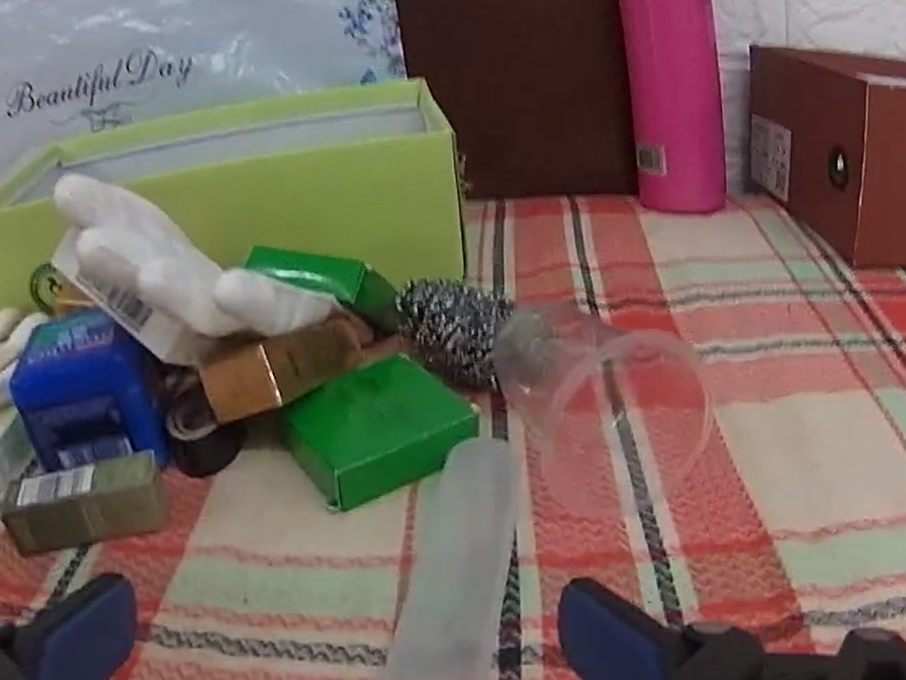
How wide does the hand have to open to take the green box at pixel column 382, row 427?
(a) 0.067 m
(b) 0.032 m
a
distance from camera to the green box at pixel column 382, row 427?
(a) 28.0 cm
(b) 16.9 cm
a
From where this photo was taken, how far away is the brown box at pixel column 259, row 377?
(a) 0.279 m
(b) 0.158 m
a
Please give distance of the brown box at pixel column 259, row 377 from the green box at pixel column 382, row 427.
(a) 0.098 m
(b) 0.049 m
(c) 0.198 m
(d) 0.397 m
b
